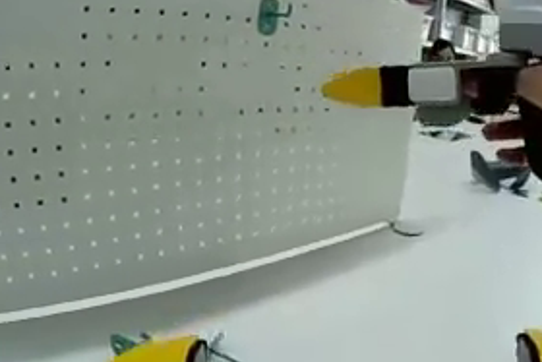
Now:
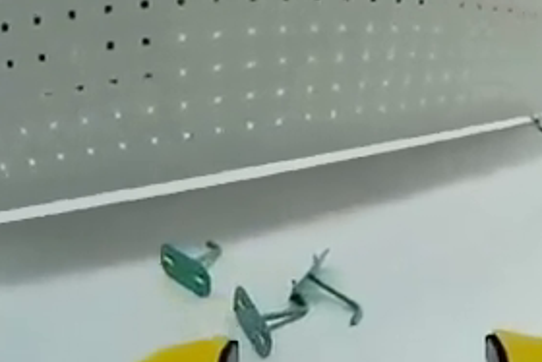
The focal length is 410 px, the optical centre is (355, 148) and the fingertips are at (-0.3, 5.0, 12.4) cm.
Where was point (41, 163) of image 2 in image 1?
[15, 280]
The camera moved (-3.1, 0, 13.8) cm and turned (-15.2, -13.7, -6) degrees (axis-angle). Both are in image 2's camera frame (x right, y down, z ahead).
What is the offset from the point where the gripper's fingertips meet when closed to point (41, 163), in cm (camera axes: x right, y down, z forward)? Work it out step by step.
Same point in image 1: (15, 280)
Lens distortion: too large to triangulate
Estimated depth ≈ 24.0 cm
Right of the camera ≈ -23.5 cm
Down from the camera ≈ 1.1 cm
From the fingertips = (right, down, depth) - fingertips = (-23.5, 1.1, 24.0) - (-0.3, 5.0, 12.4) = (-23.2, -3.9, 11.6) cm
Is that point where the fingertips would close? no
